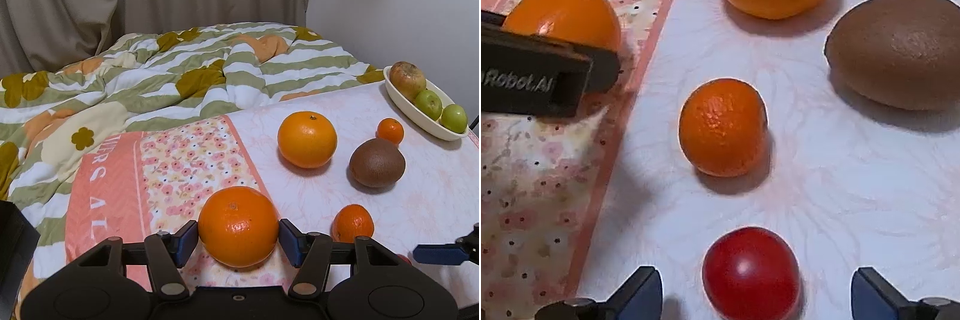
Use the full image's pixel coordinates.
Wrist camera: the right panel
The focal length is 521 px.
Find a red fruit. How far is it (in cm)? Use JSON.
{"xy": [750, 278], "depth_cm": 15.7}
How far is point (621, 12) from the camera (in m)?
0.261
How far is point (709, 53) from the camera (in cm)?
23.9
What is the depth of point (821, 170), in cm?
20.1
